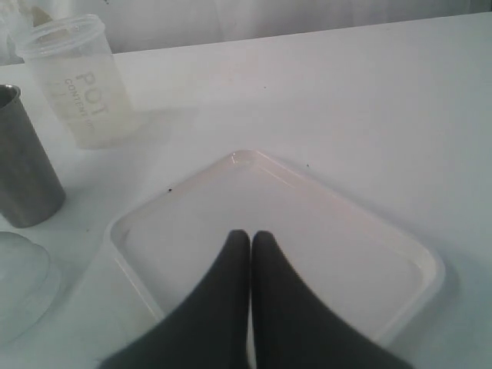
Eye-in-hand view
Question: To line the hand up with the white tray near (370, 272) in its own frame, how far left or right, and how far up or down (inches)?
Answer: 3.7 right, 3.9 down

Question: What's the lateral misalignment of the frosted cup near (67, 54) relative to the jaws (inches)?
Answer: 7.6 left

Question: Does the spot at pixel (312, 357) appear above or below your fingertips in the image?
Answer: below

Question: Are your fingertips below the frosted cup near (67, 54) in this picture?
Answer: yes

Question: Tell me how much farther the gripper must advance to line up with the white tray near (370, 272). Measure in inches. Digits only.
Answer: 5.4

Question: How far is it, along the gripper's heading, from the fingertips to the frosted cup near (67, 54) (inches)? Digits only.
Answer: 13.3

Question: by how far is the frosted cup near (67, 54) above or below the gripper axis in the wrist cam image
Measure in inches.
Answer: 1.8 up

